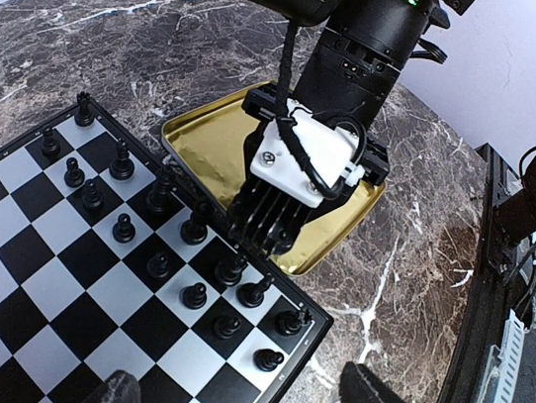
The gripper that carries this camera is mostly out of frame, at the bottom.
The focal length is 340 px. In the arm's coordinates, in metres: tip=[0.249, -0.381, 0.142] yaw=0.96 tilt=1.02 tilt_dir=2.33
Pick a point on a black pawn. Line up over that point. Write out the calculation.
Black pawn: pixel (121, 167)
Spot straight below the gripper: (183, 392)
Error right in the image ≈ -0.058 m
Error up in the image ≈ 0.150 m
Image right, in the arm's axes = (cos(yaw), sin(yaw)) = (cos(0.96), sin(0.96)) = (0.574, 0.819)
Image up, in the arm's axes = (-sin(yaw), cos(yaw)) = (-0.819, 0.574)
Move = error right · image right + error up · image up = -0.058 · (0.574, 0.819) + 0.150 · (-0.819, 0.574) = (-0.156, 0.039) m
New position = tip + move = (0.249, -0.381) + (-0.156, 0.039) = (0.093, -0.342) m
Length of the move = √((-0.156)² + 0.039²) = 0.161 m
Lined up before moving (within 0.02 m)? 0.161 ≥ 0.02, so no
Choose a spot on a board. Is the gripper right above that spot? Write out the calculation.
Board: pixel (42, 306)
Spot straight below the gripper: (183, 392)
Error right in the image ≈ -0.094 m
Error up in the image ≈ 0.043 m
Image right, in the arm's axes = (cos(yaw), sin(yaw)) = (cos(0.96), sin(0.96)) = (0.574, 0.819)
Image up, in the arm's axes = (-sin(yaw), cos(yaw)) = (-0.819, 0.574)
Move = error right · image right + error up · image up = -0.094 · (0.574, 0.819) + 0.043 · (-0.819, 0.574) = (-0.089, -0.052) m
New position = tip + move = (0.249, -0.381) + (-0.089, -0.052) = (0.160, -0.433) m
Length of the move = √((-0.089)² + (-0.052)²) = 0.103 m
Lined up (within 0.02 m)? 0.103 ≥ 0.02, so no
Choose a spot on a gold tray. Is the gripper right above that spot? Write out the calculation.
Gold tray: pixel (205, 138)
Spot straight below the gripper: (183, 392)
Error right in the image ≈ 0.008 m
Error up in the image ≈ 0.215 m
Image right, in the arm's axes = (cos(yaw), sin(yaw)) = (cos(0.96), sin(0.96)) = (0.574, 0.819)
Image up, in the arm's axes = (-sin(yaw), cos(yaw)) = (-0.819, 0.574)
Move = error right · image right + error up · image up = 0.008 · (0.574, 0.819) + 0.215 · (-0.819, 0.574) = (-0.171, 0.130) m
New position = tip + move = (0.249, -0.381) + (-0.171, 0.130) = (0.078, -0.251) m
Length of the move = √((-0.171)² + 0.130²) = 0.215 m
Lined up (within 0.02 m)? 0.215 ≥ 0.02, so no
